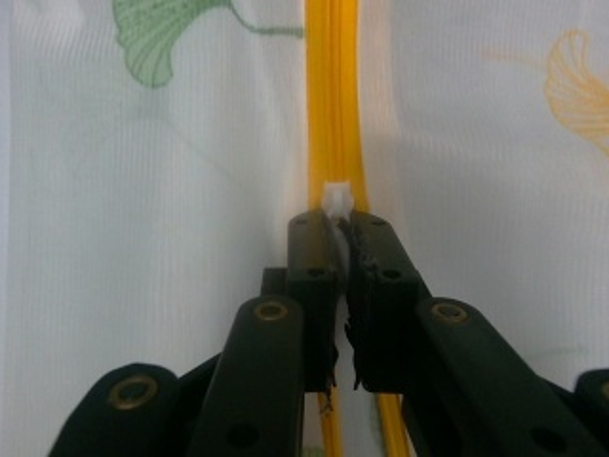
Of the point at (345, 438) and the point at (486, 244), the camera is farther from the point at (486, 244).
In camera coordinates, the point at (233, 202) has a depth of 107 mm.
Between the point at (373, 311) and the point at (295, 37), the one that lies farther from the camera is the point at (295, 37).
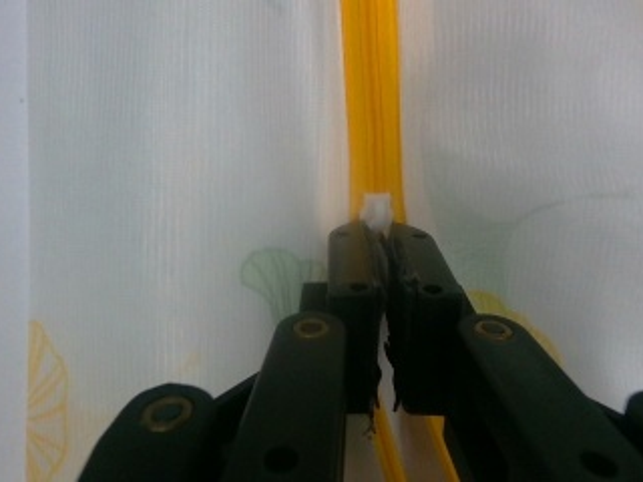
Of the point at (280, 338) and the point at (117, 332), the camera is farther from the point at (117, 332).
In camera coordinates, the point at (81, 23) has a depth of 118 mm.
